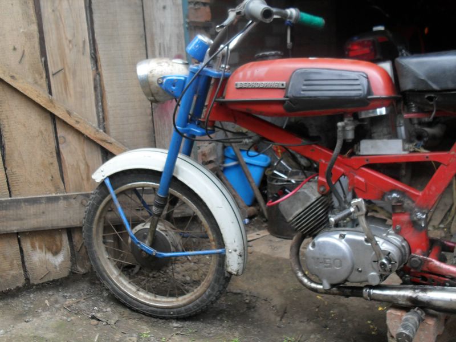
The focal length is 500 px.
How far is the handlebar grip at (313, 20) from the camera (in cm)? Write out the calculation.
Opposite edges: (298, 17), (324, 24)
Physical size ≈ 8.9 cm
Apparent size = √((324 − 298)² + (24 − 17)²) = 27 px
Depth = focal length × physical size / apparent size = 500 × 8.9 / 27 = 164.8 cm
